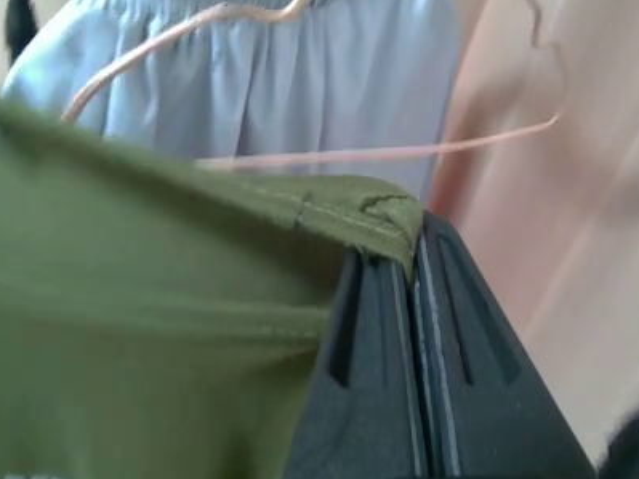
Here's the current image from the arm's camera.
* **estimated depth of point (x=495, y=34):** 50.4 cm
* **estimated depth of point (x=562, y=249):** 54.0 cm
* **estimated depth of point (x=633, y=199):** 48.8 cm
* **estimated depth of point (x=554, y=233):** 53.8 cm
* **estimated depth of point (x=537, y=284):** 56.5 cm
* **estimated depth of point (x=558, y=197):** 52.5 cm
